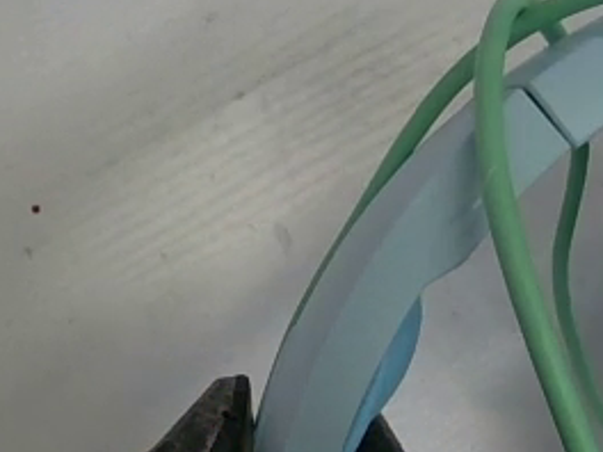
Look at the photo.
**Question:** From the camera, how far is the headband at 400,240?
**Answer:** Around 102 mm.

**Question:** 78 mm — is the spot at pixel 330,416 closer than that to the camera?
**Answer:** No.

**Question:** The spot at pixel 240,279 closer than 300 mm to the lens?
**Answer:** Yes.

